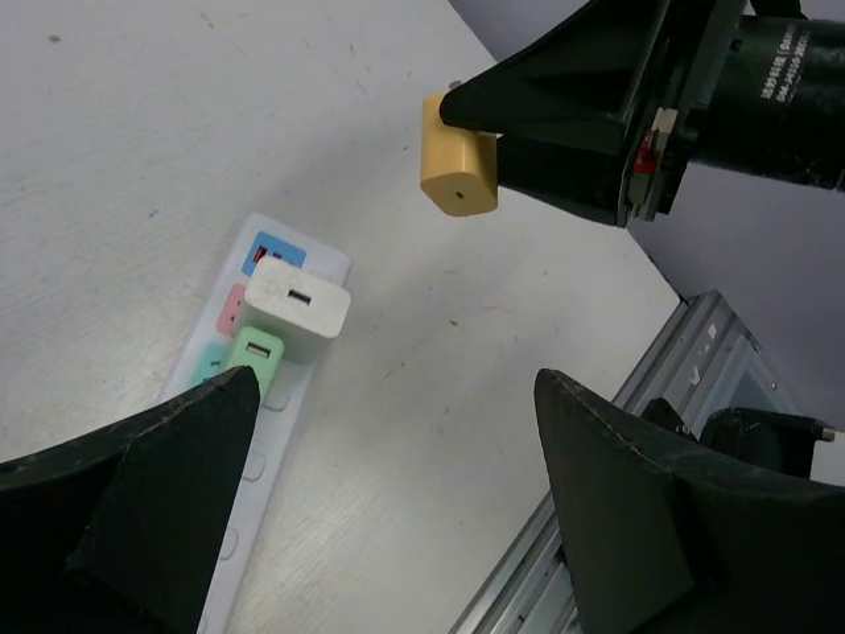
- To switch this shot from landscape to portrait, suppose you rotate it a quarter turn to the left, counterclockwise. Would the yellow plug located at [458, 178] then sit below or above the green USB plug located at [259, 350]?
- above
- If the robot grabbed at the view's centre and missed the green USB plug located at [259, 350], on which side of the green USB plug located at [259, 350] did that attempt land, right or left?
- right
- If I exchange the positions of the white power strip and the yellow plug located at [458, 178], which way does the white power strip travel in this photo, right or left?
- right
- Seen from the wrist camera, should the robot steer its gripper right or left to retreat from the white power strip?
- right
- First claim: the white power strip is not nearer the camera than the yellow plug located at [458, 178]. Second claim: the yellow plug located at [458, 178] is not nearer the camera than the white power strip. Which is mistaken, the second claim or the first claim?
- the second claim
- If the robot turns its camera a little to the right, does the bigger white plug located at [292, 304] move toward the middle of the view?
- no
